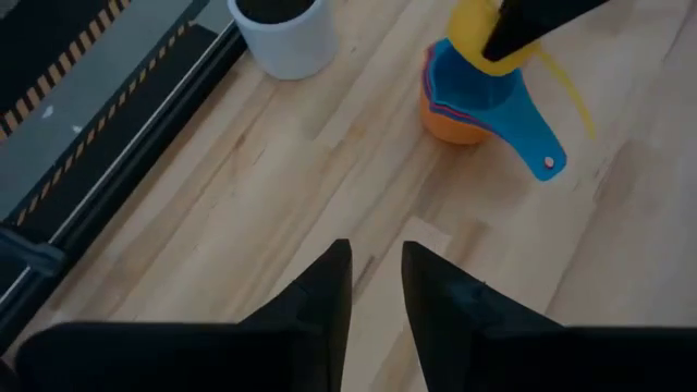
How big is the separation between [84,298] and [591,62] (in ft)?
1.790

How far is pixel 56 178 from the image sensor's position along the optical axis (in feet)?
4.416

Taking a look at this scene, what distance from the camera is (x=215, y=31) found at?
147.8 cm

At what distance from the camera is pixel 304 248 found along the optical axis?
0.322 metres

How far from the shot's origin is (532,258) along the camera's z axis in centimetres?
30.1

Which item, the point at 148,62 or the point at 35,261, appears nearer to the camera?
the point at 35,261

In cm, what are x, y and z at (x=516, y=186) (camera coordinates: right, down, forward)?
(15.1, -1.1, 32.0)

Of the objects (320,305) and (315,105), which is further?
(315,105)

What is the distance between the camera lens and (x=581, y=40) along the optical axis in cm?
35.8

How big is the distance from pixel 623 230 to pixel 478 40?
212 mm

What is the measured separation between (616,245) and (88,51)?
1972 millimetres

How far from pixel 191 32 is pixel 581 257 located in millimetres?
1663

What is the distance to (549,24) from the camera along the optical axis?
200 mm

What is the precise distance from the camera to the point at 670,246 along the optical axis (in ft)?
0.961

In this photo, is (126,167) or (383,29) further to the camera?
(383,29)

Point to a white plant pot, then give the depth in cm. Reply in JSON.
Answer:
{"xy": [281, 32], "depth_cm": 31.2}

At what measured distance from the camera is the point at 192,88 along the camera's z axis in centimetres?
36.8

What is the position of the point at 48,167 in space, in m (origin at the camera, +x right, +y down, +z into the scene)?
(-1.191, -0.127, 1.372)
